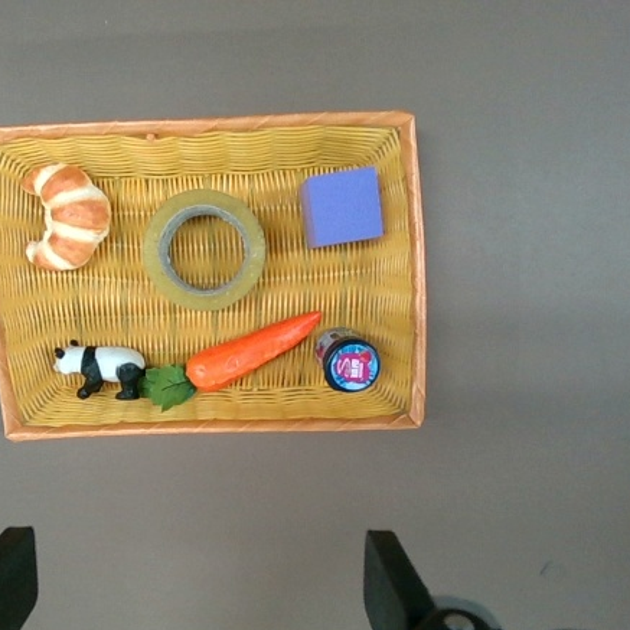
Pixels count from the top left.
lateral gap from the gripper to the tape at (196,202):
2.5 cm left
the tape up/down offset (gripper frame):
16.7 cm up
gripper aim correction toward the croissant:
13.3 cm left, then 15.8 cm up
